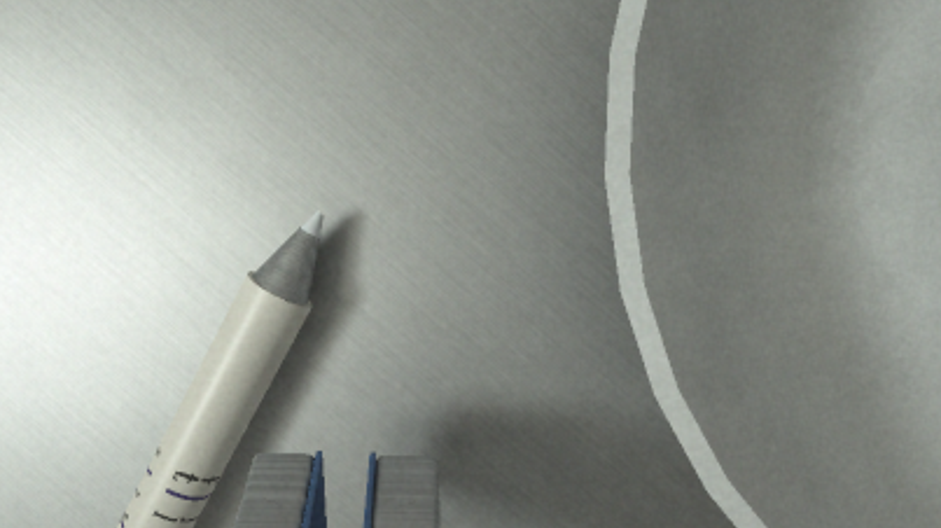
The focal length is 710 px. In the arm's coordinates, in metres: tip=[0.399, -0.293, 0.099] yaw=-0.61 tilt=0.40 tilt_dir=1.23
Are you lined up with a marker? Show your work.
Marker: at (190, 459)
Spot straight below the gripper: (373, 444)
Gap right in the picture ≈ -0.034 m
Gap up in the picture ≈ 0.000 m
Picture right, in the arm's axes = (cos(yaw), sin(yaw)) = (cos(-0.61), sin(-0.61)) = (0.820, -0.573)
Picture up, in the arm's axes = (-sin(yaw), cos(yaw)) = (0.573, 0.820)
Move = gap right * picture right + gap up * picture up = -0.034 * (0.820, -0.573) + 0.000 * (0.573, 0.820) = (-0.028, 0.019) m
Target = tip + move = (0.399, -0.293) + (-0.028, 0.019) = (0.371, -0.274) m
Length of the move = sqrt((-0.028)^2 + 0.019^2) = 0.034 m
Lined up (within 0.02 m)? 0.034 >= 0.02, so no
